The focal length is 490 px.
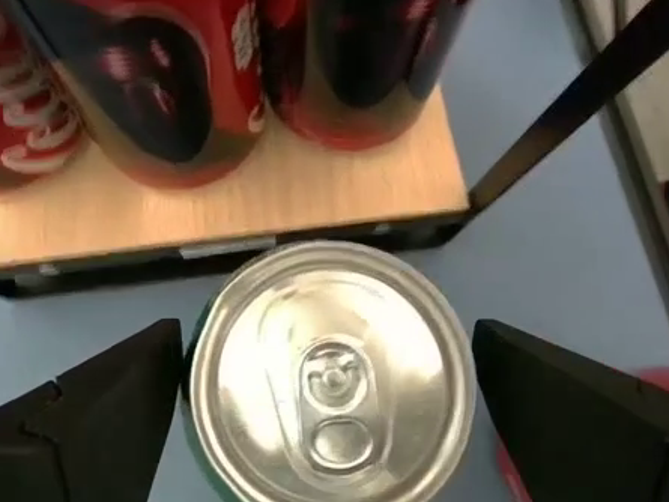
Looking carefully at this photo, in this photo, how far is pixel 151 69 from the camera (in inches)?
4.54

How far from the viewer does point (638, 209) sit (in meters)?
0.242

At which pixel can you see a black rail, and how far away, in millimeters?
[594,93], 116 millimeters

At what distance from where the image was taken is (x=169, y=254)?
183 mm

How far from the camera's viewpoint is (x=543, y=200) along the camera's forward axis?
0.238m

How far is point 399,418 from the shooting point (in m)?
0.090

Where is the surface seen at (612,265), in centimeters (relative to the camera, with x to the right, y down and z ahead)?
(12.5, 0.7, 23.3)

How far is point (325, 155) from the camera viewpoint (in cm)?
18.7

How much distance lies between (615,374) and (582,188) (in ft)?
0.598

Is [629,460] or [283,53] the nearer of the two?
[629,460]

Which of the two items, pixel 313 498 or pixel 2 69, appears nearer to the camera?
pixel 313 498

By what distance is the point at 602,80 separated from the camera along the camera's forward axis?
112 mm

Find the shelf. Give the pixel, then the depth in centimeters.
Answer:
(205, 208), 17.8 centimeters

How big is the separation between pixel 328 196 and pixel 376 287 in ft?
0.304

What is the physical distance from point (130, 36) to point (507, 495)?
8.25 inches

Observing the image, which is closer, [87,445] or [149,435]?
[87,445]

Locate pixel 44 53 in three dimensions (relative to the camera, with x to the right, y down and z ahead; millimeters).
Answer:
(-73, -50, 115)

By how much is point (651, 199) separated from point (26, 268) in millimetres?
276

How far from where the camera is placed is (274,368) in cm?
9.0
